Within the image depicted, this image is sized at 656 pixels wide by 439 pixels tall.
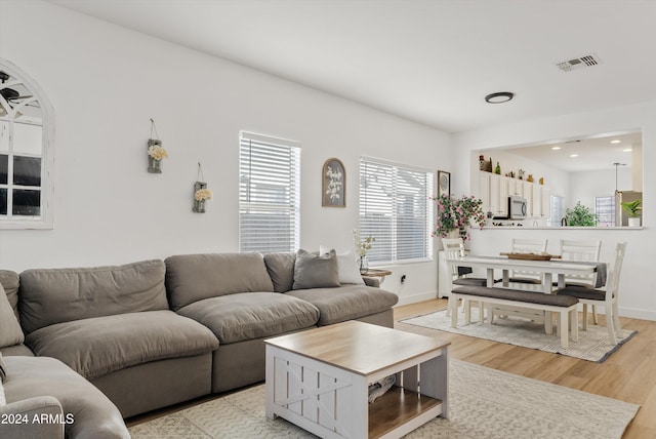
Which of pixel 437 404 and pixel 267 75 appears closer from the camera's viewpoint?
pixel 437 404

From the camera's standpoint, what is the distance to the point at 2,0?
9.05 feet

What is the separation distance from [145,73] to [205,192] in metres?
1.10

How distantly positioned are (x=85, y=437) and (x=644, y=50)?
483 cm

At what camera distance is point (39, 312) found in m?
2.56

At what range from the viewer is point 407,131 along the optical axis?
609cm

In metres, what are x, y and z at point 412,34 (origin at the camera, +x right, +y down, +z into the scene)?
(0.70, -1.53, 3.39)

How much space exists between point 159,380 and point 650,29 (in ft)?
14.4

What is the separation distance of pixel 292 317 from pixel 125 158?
6.09ft

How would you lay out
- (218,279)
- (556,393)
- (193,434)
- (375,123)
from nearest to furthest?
(193,434)
(556,393)
(218,279)
(375,123)

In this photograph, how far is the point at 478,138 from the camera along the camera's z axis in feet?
21.6

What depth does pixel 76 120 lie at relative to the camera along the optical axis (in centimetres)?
306

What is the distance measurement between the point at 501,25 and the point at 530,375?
272cm

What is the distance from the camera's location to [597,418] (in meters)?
2.41

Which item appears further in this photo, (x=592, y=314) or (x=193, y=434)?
(x=592, y=314)

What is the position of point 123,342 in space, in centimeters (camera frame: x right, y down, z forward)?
(-114, 68, 228)

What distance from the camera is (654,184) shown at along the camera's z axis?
5.03 meters

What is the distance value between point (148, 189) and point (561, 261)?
409cm

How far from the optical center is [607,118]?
5.35 meters

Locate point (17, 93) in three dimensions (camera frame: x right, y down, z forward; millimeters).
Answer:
(-2130, -863, 2818)

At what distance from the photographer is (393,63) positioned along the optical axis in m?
4.00

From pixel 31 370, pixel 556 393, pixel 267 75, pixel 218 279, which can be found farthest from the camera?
pixel 267 75

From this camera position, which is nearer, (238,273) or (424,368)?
(424,368)
